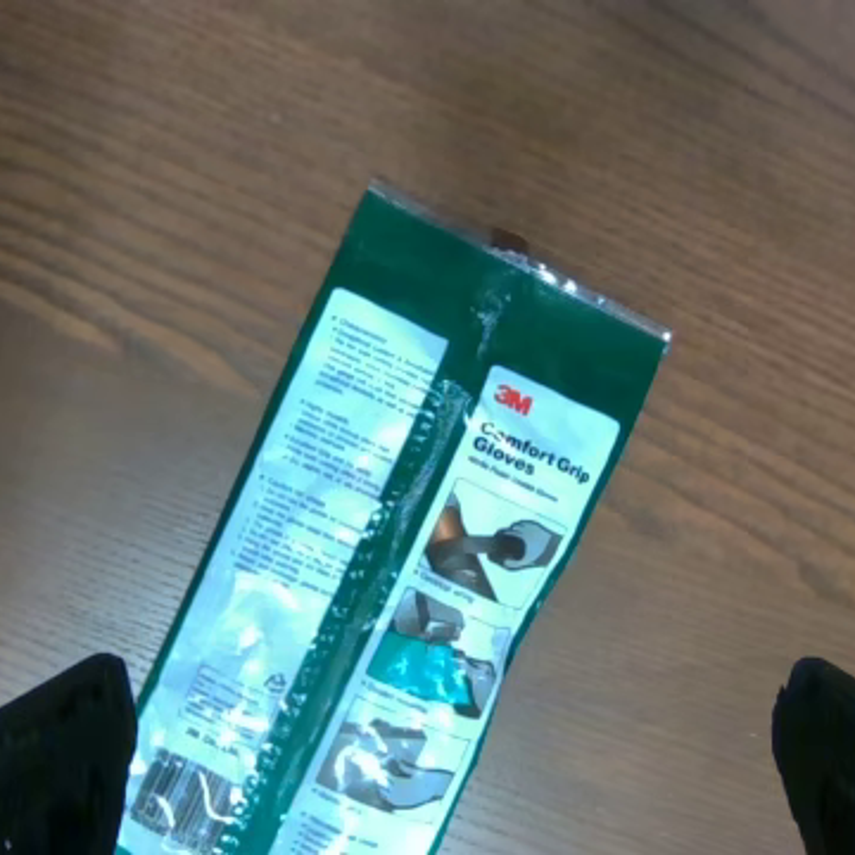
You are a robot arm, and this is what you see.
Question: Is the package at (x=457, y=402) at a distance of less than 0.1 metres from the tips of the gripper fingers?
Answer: no

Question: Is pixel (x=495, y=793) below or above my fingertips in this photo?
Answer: below

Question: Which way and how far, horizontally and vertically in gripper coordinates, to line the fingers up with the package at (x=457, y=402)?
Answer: 0.003 metres to the right / 0.053 metres down

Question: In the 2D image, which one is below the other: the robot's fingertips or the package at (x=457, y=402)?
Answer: the robot's fingertips

